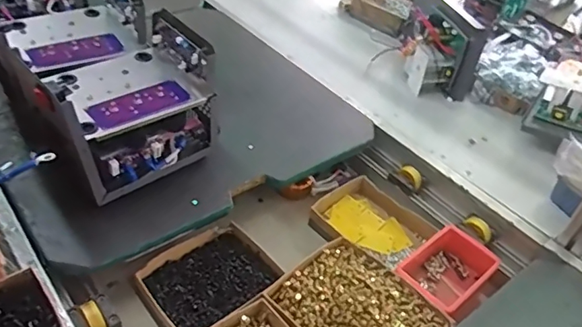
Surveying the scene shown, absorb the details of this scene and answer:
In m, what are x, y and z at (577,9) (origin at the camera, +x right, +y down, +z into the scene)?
(0.853, -0.458, 1.491)

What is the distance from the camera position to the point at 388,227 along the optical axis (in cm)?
84.6

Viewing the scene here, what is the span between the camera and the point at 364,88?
106.8 cm

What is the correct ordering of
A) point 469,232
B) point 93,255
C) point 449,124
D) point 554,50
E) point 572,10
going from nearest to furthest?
point 93,255
point 469,232
point 449,124
point 554,50
point 572,10

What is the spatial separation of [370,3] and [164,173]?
76.9 centimetres

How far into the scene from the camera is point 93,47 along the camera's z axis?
80.2 centimetres

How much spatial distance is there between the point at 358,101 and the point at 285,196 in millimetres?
284

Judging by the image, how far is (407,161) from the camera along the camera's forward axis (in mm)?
895

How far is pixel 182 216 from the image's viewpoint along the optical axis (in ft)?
2.329

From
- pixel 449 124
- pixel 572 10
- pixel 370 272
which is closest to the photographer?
pixel 370 272

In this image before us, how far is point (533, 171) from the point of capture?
0.877m

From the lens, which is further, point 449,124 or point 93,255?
point 449,124

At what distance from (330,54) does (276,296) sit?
2.169 ft

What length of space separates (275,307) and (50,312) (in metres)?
0.273

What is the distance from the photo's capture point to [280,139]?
872 mm

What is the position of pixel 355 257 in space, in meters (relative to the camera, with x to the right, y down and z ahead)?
(0.095, 0.138, 0.737)

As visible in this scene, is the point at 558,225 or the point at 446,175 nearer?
the point at 558,225

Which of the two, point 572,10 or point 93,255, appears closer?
point 93,255

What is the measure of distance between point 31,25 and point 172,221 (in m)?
0.421

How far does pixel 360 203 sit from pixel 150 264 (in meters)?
0.367

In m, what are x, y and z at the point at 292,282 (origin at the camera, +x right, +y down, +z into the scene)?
(0.001, 0.164, 0.692)

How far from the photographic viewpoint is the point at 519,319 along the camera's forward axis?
2.085 feet

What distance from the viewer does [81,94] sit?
69.0cm
